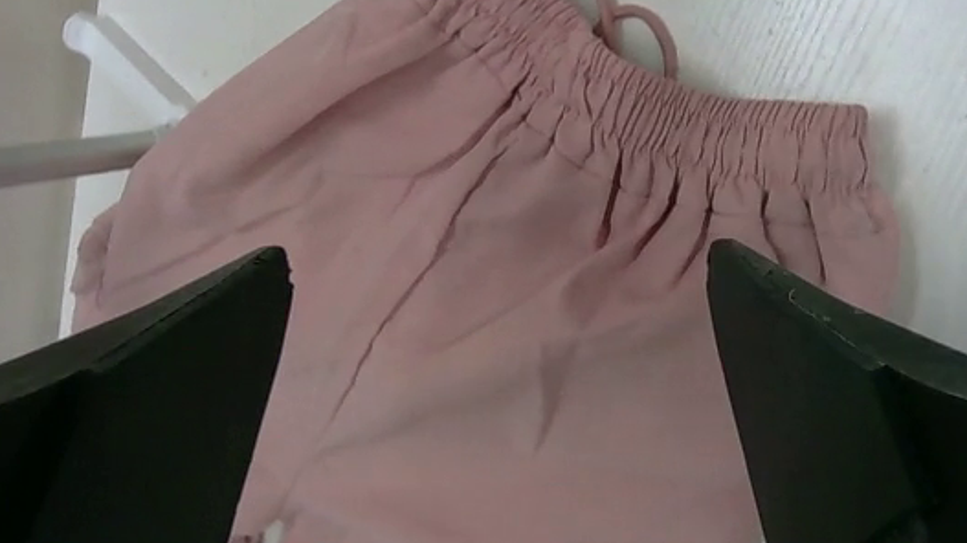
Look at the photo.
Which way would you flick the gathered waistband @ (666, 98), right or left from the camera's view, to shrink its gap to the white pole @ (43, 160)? Left.
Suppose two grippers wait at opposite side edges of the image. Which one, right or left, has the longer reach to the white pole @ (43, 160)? Right.
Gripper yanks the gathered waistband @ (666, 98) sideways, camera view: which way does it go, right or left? Left.
